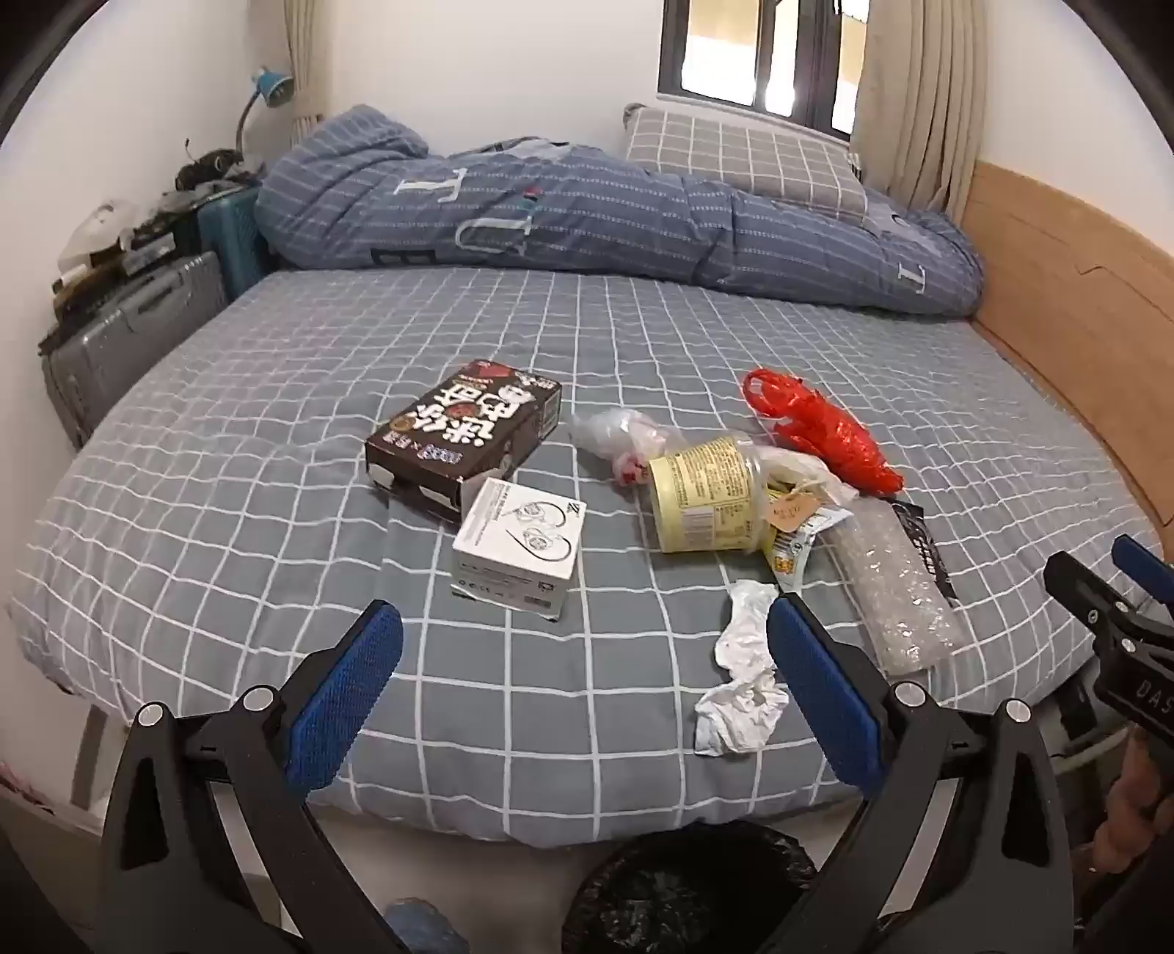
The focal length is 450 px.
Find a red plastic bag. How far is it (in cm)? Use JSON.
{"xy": [822, 426], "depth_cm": 36.8}
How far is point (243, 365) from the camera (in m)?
0.50
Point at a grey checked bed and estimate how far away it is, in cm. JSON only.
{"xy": [221, 514], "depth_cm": 29.1}
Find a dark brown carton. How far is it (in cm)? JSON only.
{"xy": [467, 434], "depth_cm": 31.8}
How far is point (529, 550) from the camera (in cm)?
25.7
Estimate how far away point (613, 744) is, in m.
0.21
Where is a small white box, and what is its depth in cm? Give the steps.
Location: (522, 547)
Edge pixels: (459, 531), (575, 564)
Size in pixels = √((575 - 459)² + (564 - 531)²) = 121 px
Real size ≈ 7.0 cm
Distance from the camera = focal length · real size / size in pixels = 450 · 7.0 / 121 = 26.0 cm
